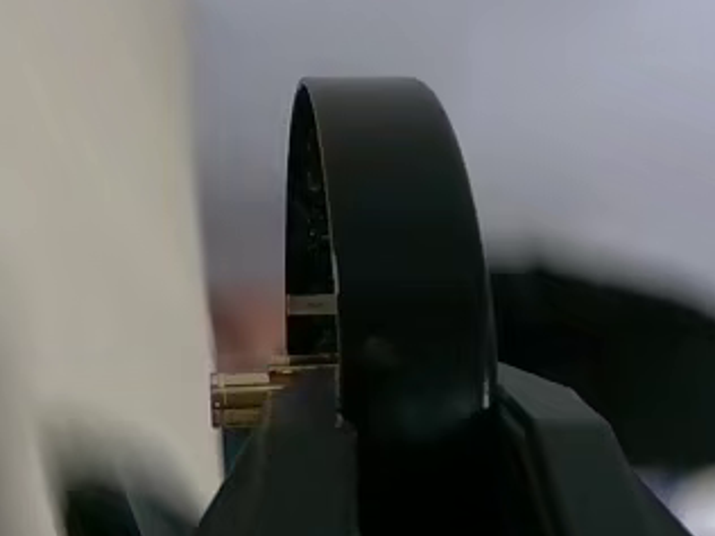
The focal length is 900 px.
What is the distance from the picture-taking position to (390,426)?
0.256ft

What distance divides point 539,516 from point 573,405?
0.052 ft

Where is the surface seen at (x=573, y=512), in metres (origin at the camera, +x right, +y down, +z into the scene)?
(0.016, 0.018, 0.065)

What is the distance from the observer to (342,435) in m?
0.073

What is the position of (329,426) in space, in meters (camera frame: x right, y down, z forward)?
(-0.002, 0.013, 0.075)

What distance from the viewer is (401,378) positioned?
0.257 ft

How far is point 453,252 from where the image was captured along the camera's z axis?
8.5 centimetres

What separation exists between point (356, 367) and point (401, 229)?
0.050 ft

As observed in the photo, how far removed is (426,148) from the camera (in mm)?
95

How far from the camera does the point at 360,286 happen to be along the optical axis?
0.269 ft

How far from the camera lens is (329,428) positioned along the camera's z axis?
0.074 metres

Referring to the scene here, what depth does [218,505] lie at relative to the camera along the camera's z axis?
0.227 feet

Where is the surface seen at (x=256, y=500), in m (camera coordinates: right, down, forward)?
(-0.008, 0.018, 0.067)

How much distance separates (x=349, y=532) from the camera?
0.064 m
